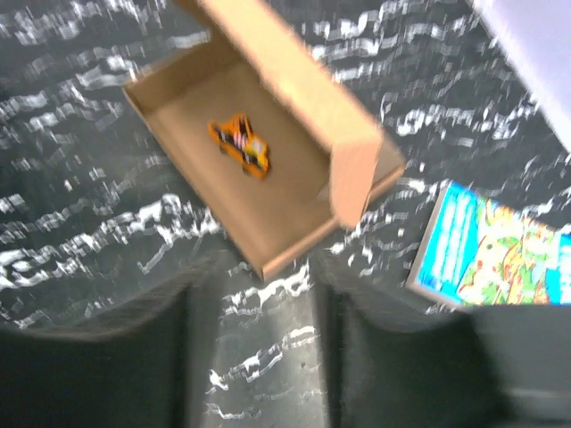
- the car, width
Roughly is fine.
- About 4 cm.
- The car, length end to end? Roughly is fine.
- About 8 cm.
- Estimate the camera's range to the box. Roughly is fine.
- About 42 cm.
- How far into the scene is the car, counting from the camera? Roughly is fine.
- About 41 cm.
